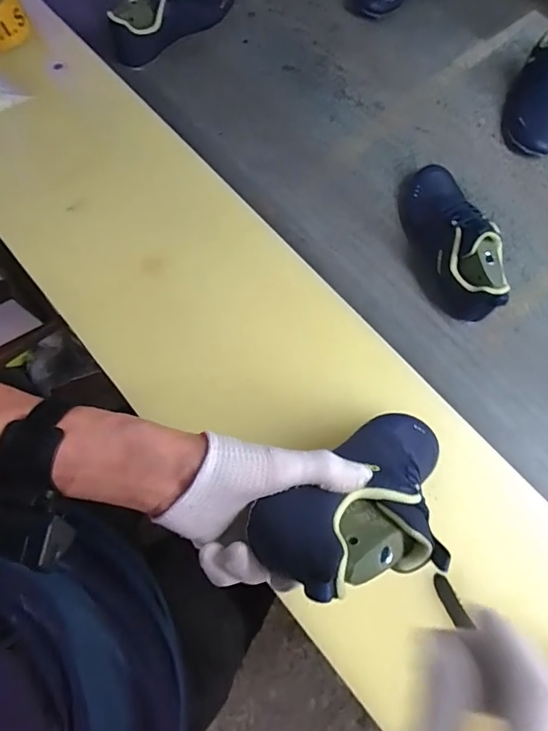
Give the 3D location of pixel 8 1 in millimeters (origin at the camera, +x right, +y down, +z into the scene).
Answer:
(-368, -504, 614)

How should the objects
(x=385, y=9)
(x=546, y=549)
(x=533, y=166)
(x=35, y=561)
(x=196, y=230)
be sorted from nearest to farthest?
1. (x=35, y=561)
2. (x=546, y=549)
3. (x=196, y=230)
4. (x=533, y=166)
5. (x=385, y=9)

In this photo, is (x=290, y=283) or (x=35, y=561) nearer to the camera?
(x=35, y=561)

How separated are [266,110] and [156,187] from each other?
0.251 m

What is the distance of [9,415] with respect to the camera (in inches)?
11.91

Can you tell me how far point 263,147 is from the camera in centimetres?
69.5

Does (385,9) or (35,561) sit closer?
(35,561)

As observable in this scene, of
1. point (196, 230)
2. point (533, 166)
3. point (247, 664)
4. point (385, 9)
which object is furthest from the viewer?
point (247, 664)

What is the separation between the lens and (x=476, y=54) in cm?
78.7

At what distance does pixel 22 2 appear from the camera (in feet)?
2.007

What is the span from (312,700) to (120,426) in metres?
1.040

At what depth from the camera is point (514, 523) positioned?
0.475 meters

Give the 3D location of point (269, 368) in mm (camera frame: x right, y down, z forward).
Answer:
(-5, 2, 587)

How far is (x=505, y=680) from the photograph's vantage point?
8.65 inches

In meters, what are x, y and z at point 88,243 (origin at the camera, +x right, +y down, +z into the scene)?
(-0.232, -0.154, 0.575)

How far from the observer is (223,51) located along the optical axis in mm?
753

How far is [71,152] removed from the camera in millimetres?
607

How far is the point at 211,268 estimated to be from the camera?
0.563 metres

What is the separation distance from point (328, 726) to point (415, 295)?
0.972 m

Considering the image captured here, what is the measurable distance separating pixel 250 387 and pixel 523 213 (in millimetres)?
497

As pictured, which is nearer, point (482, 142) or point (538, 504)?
point (538, 504)

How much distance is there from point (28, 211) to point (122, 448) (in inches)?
17.07

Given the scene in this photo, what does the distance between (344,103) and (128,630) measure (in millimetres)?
763
